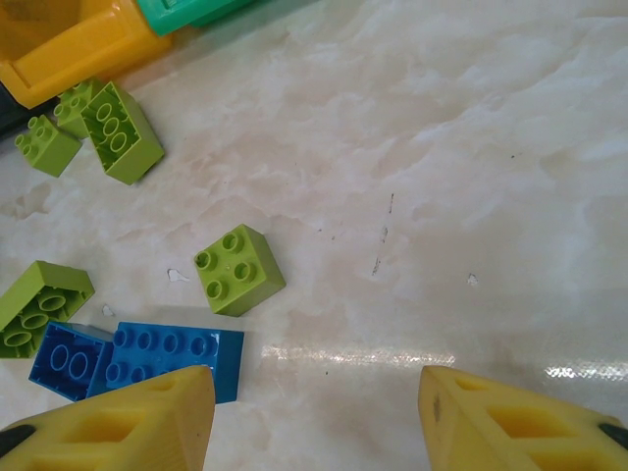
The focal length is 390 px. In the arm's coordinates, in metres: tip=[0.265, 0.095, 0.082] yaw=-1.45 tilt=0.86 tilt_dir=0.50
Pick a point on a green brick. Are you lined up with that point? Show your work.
Green brick: at (238, 270)
Where the gripper would land, going straight down: (387, 379)
Gap right in the picture: about -0.060 m
Gap up in the picture: about 0.047 m
Picture right, in the arm's axes = (cos(yaw), sin(yaw)) = (cos(-1.45), sin(-1.45)) = (0.121, -0.993)
Picture up, in the arm's axes = (-sin(yaw), cos(yaw)) = (0.993, 0.121)
Move = gap right * picture right + gap up * picture up = -0.060 * (0.121, -0.993) + 0.047 * (0.993, 0.121) = (0.039, 0.065) m
New position = tip + move = (0.265, 0.095) + (0.039, 0.065) = (0.304, 0.160) m
Distance to move = sqrt(0.039^2 + 0.065^2) = 0.076 m
Lined up (within 0.02 m)? 0.076 >= 0.02, so no
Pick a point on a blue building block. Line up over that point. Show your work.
Blue building block: at (149, 350)
Where the gripper would land, going straight down: (387, 379)
Gap right in the picture: about -0.107 m
Gap up in the picture: about 0.013 m
Picture right, in the arm's axes = (cos(yaw), sin(yaw)) = (cos(-1.45), sin(-1.45)) = (0.121, -0.993)
Picture up, in the arm's axes = (-sin(yaw), cos(yaw)) = (0.993, 0.121)
Move = gap right * picture right + gap up * picture up = -0.107 * (0.121, -0.993) + 0.013 * (0.993, 0.121) = (0.000, 0.108) m
New position = tip + move = (0.265, 0.095) + (0.000, 0.108) = (0.265, 0.203) m
Distance to move = sqrt(0.000^2 + 0.108^2) = 0.108 m
Lined up before moving (within 0.02 m)? 0.108 >= 0.02, so no
